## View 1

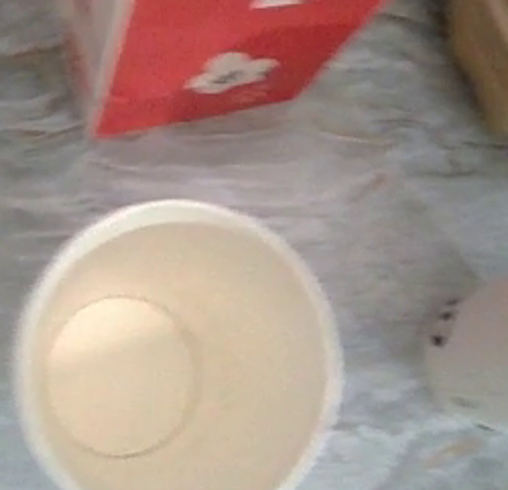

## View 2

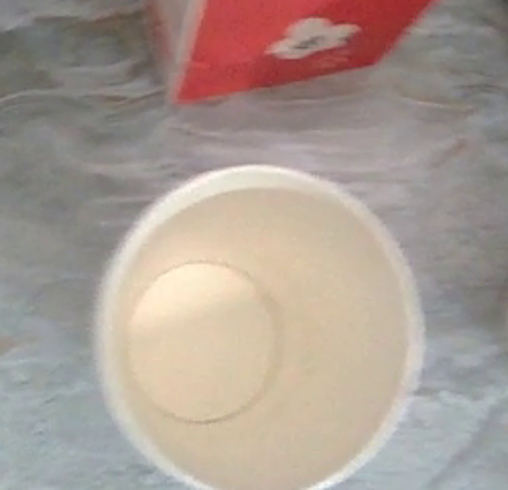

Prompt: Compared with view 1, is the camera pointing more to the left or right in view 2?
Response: left

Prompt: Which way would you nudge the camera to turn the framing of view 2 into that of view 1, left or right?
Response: right

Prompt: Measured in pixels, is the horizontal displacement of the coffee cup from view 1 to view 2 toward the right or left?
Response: right

